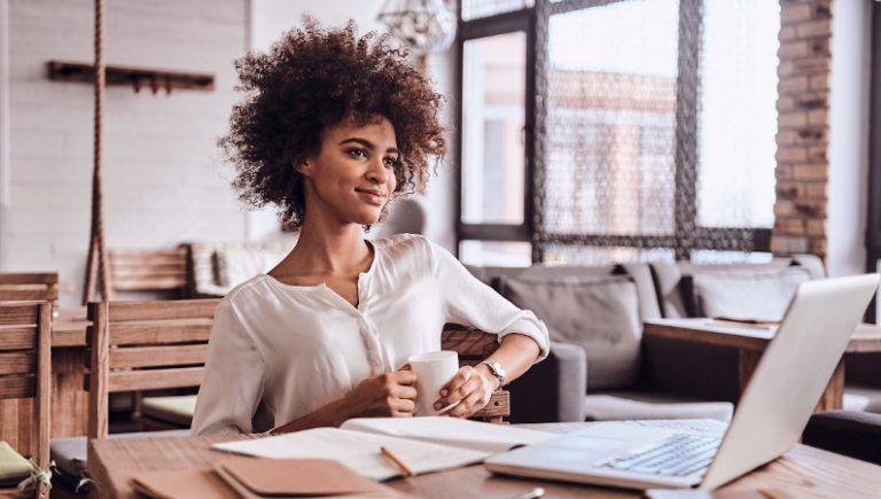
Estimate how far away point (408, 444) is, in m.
1.28
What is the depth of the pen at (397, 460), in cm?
118.3
